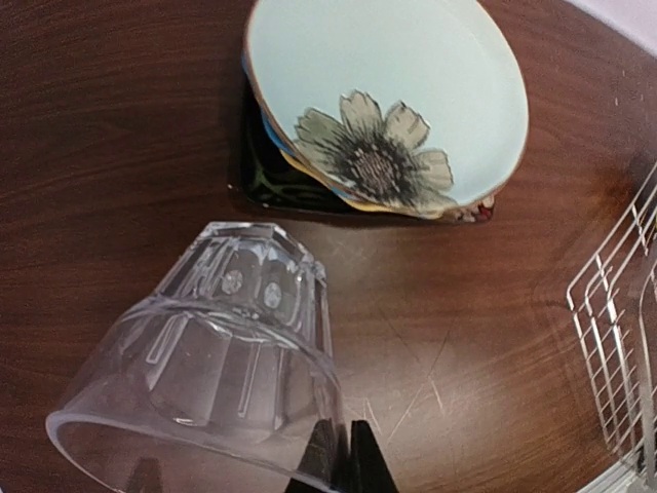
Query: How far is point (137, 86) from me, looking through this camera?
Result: 209 millimetres
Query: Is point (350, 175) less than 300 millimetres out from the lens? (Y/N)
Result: Y
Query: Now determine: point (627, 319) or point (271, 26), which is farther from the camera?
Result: point (627, 319)
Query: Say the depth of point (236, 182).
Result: 228 millimetres
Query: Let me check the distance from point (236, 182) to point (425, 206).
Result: 128 millimetres
